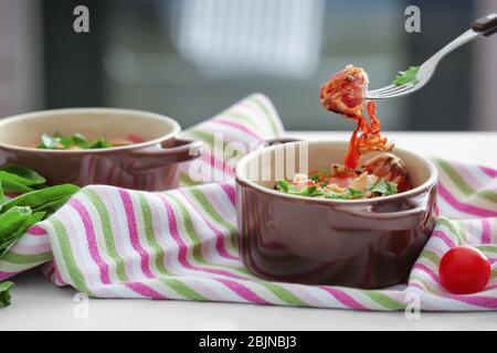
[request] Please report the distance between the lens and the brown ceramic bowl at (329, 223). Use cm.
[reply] about 78.5 centimeters
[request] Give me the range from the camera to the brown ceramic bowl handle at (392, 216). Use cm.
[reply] about 78.0 centimeters
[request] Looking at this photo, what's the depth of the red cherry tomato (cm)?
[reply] about 78.3 centimeters
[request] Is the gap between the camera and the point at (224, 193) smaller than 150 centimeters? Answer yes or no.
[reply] yes
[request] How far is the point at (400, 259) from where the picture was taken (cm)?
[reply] about 80.3 centimeters
